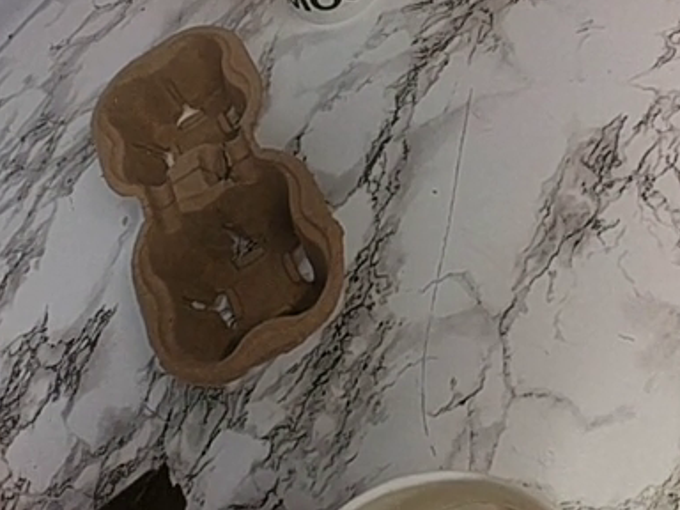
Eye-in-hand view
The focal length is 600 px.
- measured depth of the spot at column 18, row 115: 44 centimetres.
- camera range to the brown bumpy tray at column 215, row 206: 30 centimetres.
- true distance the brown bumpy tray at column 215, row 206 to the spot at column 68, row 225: 14 centimetres.
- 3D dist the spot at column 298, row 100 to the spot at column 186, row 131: 8 centimetres.
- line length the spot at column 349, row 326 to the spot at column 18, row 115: 34 centimetres.
